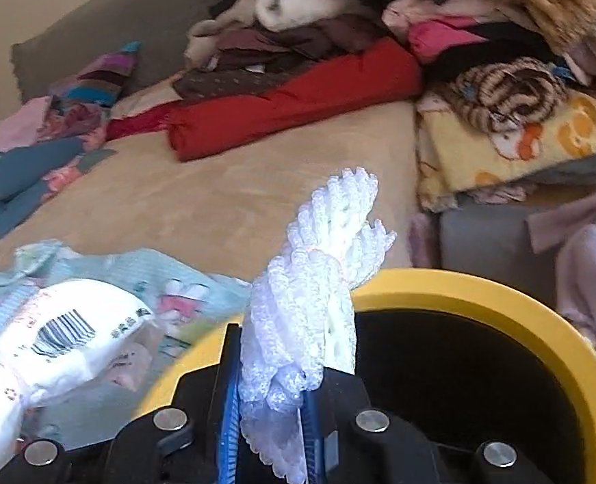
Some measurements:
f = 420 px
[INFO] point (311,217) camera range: 17.6 centimetres.
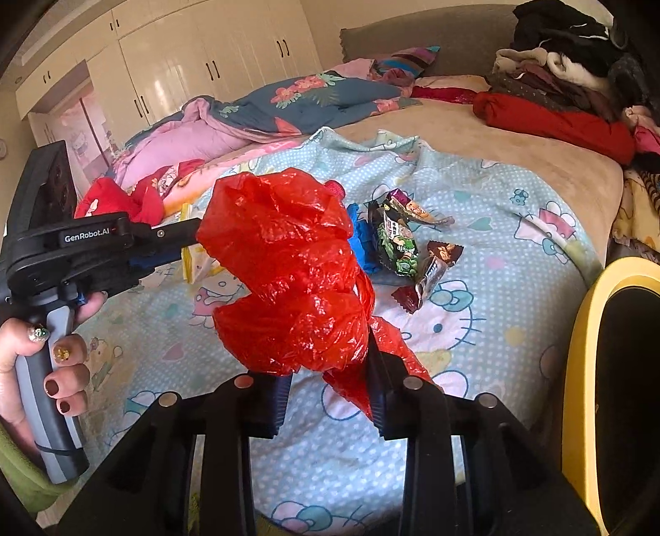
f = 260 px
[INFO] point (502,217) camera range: 22.2 centimetres.
